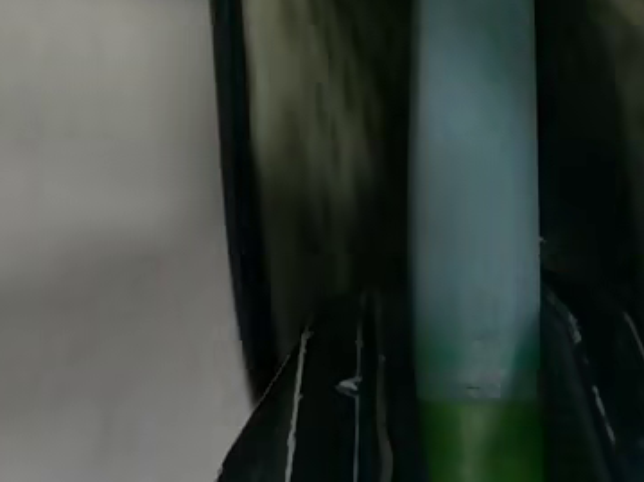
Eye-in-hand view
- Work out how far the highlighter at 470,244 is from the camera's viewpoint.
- 0.079 m.
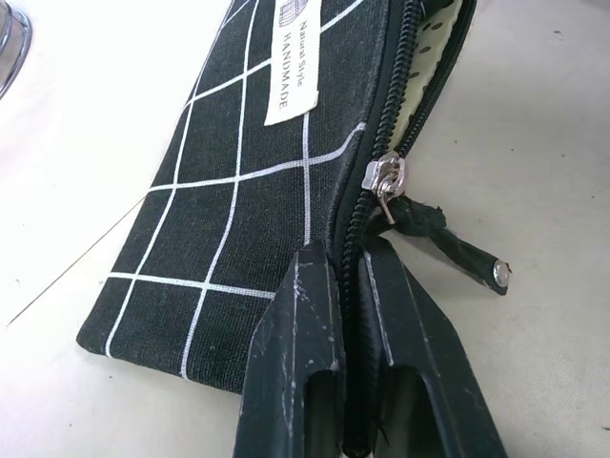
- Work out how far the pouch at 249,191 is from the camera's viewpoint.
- 0.134 m.
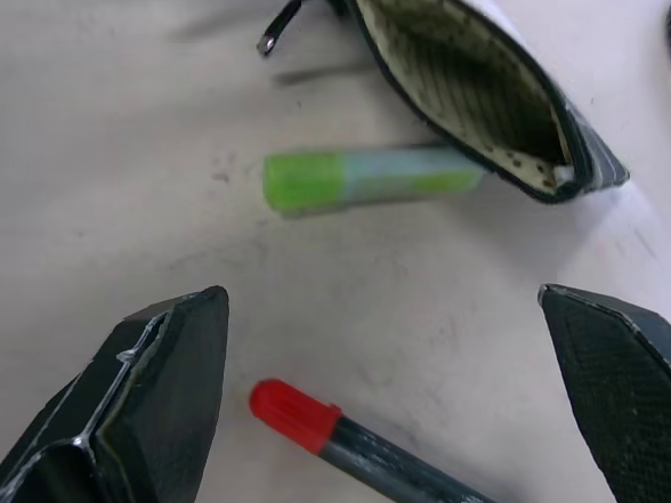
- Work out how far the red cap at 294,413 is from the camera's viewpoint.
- 0.143 m.
